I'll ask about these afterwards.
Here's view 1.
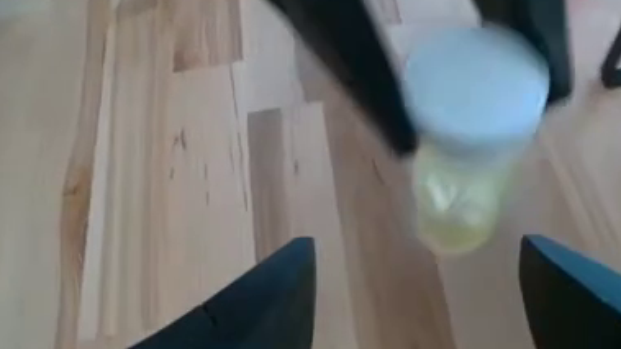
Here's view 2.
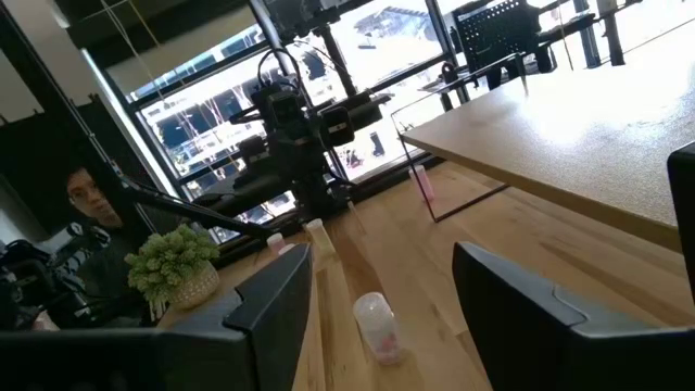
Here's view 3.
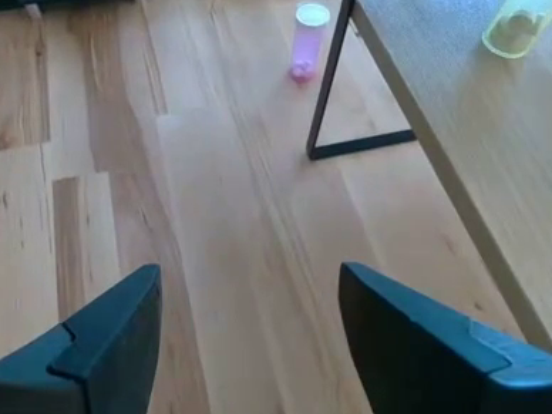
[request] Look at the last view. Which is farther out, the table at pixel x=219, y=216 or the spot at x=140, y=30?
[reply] the spot at x=140, y=30
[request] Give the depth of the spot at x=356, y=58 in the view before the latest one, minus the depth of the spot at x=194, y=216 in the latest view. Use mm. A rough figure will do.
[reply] 3155mm
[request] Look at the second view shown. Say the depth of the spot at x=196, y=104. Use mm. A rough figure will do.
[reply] 3166mm
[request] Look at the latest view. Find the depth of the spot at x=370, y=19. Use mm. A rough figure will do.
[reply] 242mm
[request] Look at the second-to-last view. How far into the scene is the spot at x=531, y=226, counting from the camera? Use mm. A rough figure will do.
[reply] 425mm
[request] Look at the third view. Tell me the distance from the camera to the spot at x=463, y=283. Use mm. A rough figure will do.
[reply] 333mm
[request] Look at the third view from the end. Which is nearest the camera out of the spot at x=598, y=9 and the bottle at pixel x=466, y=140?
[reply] the bottle at pixel x=466, y=140
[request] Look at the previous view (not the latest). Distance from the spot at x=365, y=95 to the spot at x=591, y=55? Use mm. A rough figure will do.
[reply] 2878mm
